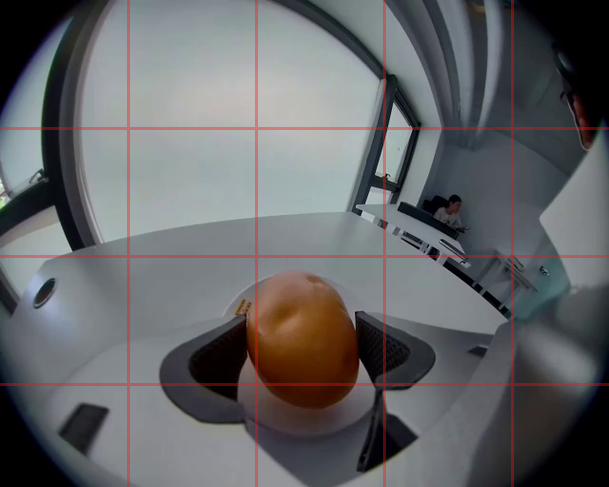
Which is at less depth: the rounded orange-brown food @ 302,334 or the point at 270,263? The rounded orange-brown food @ 302,334 sits closer.
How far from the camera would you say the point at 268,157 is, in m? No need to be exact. Roughly 0.60 meters.
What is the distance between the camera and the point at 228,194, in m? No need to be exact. 0.58 meters or so.
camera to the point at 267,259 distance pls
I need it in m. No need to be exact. About 0.23 meters.
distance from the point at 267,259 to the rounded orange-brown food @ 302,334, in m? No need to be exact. I get 0.18 meters.
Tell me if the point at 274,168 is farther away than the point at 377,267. yes
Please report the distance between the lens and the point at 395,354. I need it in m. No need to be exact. I'd say 0.05 meters.
